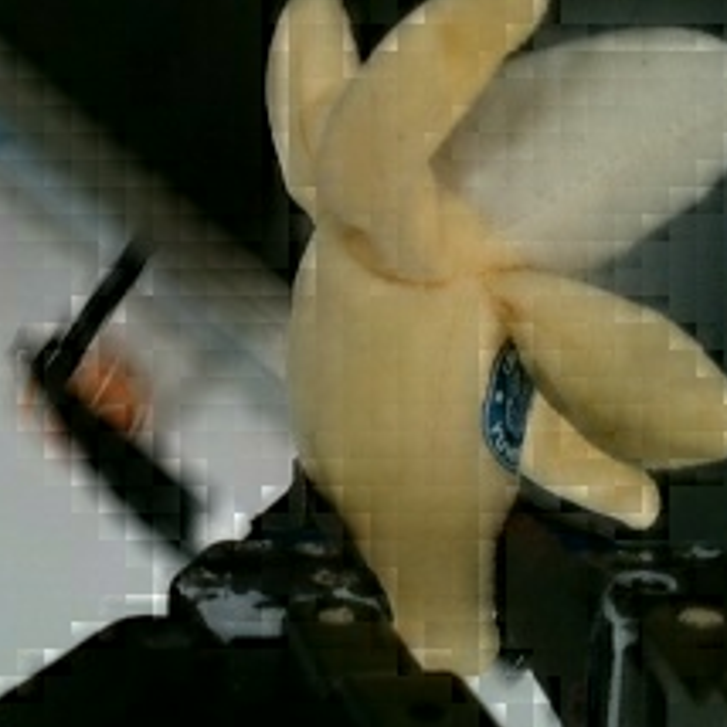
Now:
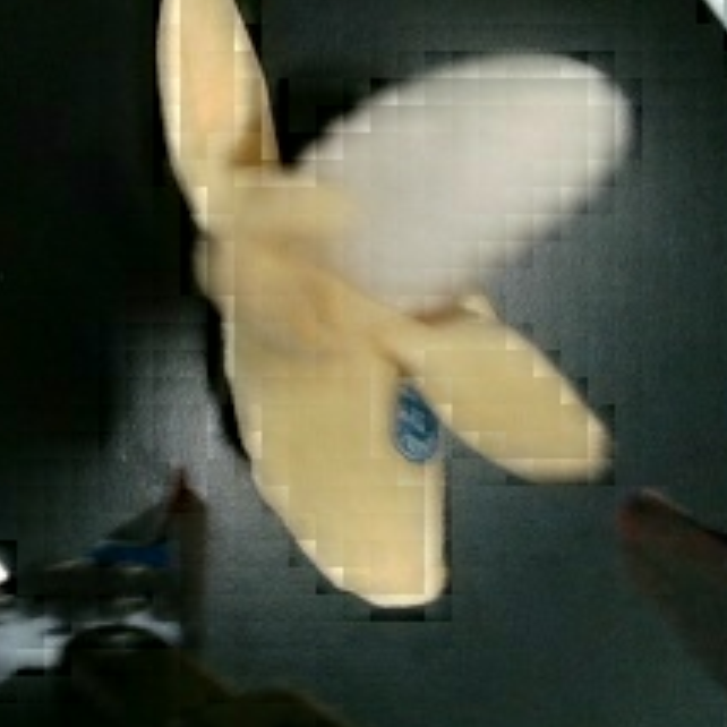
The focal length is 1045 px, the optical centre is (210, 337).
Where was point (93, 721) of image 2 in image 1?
on the gripper
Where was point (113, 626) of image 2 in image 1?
on the gripper
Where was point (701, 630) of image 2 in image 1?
on the gripper
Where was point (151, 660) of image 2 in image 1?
on the gripper
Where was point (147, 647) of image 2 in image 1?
on the gripper
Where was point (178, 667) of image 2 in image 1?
on the gripper
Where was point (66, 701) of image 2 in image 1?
on the gripper
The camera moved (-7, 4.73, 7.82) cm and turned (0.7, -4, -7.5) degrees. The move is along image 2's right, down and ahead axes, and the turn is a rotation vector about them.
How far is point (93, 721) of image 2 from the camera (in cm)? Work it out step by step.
Same point in image 1: it moves with the camera, so can't triangulate
Depth: about 9.6 cm
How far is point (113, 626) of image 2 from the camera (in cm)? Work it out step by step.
Same point in image 1: it moves with the camera, so can't triangulate
Depth: about 11.0 cm
